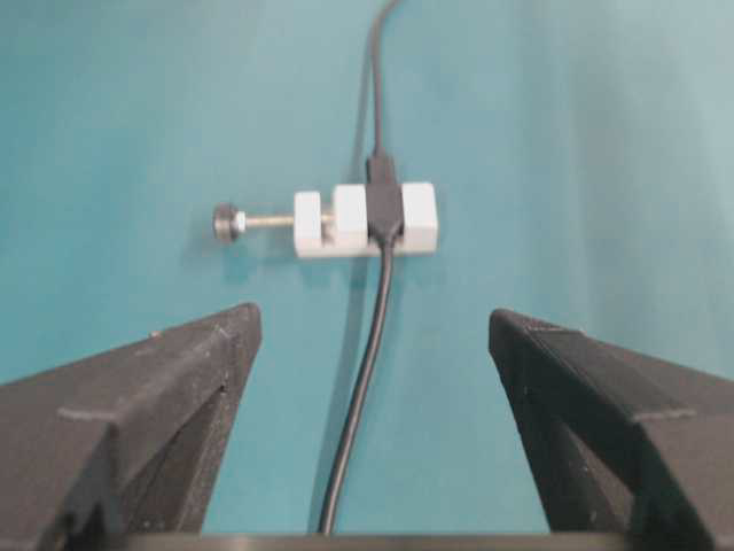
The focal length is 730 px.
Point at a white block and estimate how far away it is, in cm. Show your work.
Position in the image: (306, 203)
Edges: (307, 192), (307, 255)
Size in pixels = 255 - 192 = 63 px
True size ≈ 3.0 cm
Depth = focal length × true size / size in pixels = 730 × 3.0 / 63 = 34.8 cm
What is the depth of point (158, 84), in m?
0.418
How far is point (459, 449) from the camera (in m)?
0.295
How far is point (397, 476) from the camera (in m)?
0.289
